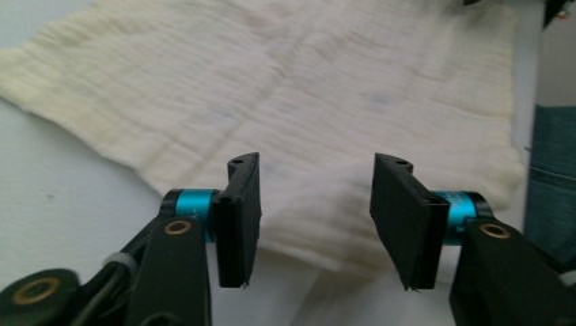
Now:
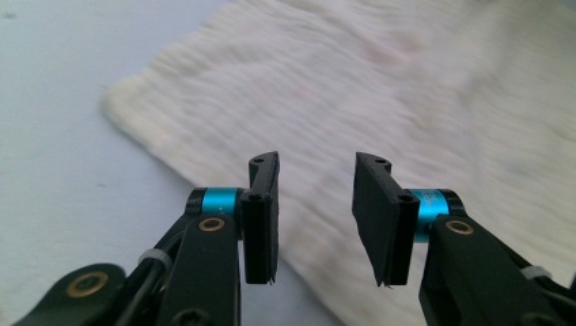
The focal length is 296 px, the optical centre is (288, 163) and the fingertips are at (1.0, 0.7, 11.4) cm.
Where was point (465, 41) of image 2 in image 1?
[332, 7]
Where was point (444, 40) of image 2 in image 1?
[313, 7]
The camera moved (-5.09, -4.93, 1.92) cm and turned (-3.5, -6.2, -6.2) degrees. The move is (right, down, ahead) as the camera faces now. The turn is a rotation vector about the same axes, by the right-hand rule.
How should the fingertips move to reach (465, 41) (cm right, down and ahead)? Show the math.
In image 1: (332, 7)
Lens distortion: small
Without the rotation = (332, 7) rotated by (3.5, 6.2, 6.2) degrees = (386, -13)
Parallax in x = 386 - 465 = -79 px
Pixels from centre = 386 - 288 = 98 px
Depth = (focal length * move right - pixels from centre * move ahead) / parallax = (296 * (-5.09) - 98 * 1.92) / (-79) = (-1506.64 - 188.16) / (-79) = -1694.8 / (-79) = 21.5 cm
Right of the camera = (x - centre x) * depth / focal length = (465 - 288) * 21.5 / 296 = 12.9 cm
Down from the camera = (y - centre y) * depth / focal length = (41 - 163) * 21.5 / 296 = -8.9 cm
From the fingertips = (right, down, depth) - fingertips = (12.9, -8.9, 21.5) - (1.0, 0.7, 11.4) = (11.9, -9.6, 10.1) cm
If I closed now, would that point be between the fingertips? no
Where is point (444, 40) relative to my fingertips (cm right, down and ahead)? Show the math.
In image 1: (313, 7)
Lens distortion: small
Without the rotation = (313, 7) rotated by (3.5, 6.2, 6.2) degrees = (366, -14)
Parallax in x = 366 - 444 = -78 px
Pixels from centre = 366 - 288 = 78 px
Depth = (focal length * move right - pixels from centre * move ahead) / parallax = (296 * (-5.09) - 78 * 1.92) / (-78) = (-1506.64 - 149.76) / (-78) = -1656.4 / (-78) = 21.2 cm
Right of the camera ~ 11.3 cm
Down from the camera ~ -9.0 cm
From the fingertips = (right, down, depth) - fingertips = (11.3, -9.0, 21.2) - (1.0, 0.7, 11.4) = (10.3, -9.7, 9.8) cm
If I closed now, would that point be between the fingertips? no
